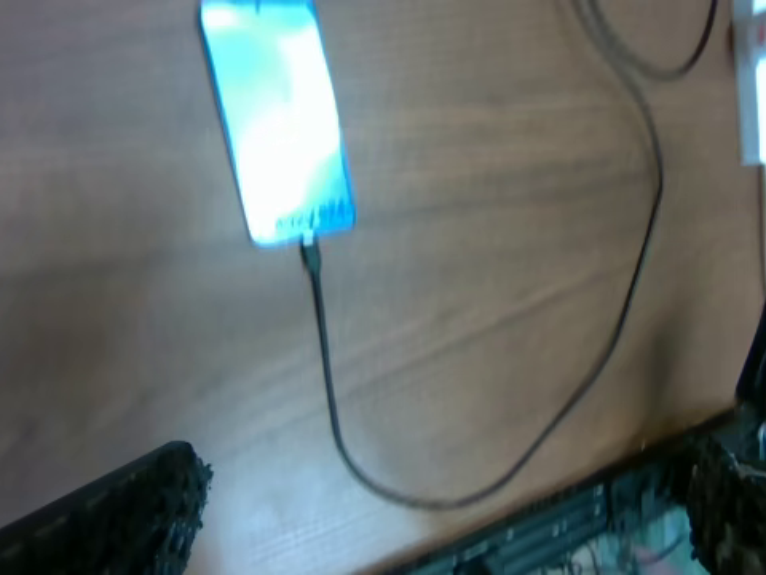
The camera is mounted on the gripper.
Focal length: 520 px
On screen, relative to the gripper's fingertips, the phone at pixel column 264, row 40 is higher.
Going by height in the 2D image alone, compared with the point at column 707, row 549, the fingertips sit higher.
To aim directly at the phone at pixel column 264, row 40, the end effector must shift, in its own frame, up.
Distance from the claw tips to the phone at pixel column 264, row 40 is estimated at 343 mm.
